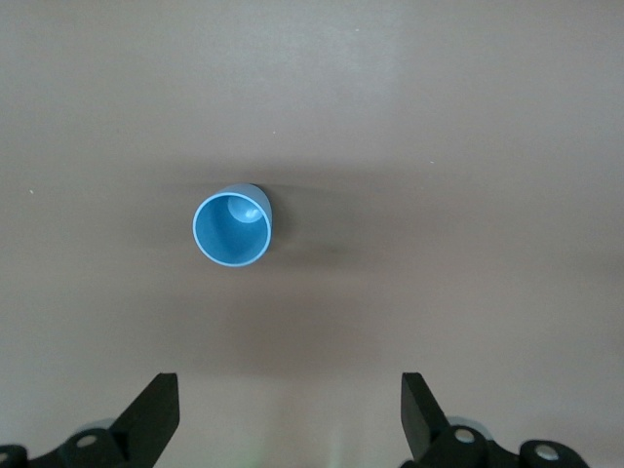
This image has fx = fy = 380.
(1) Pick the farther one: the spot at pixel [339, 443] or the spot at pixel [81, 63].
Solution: The spot at pixel [339, 443]
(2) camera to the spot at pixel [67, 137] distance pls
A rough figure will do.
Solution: 45 cm
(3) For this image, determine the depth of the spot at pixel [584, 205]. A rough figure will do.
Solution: 49 cm
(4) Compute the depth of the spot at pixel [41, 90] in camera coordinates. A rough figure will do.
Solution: 43 cm
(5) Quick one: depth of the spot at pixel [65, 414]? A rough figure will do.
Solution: 60 cm
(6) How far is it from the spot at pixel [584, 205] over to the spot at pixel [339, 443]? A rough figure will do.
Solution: 52 cm
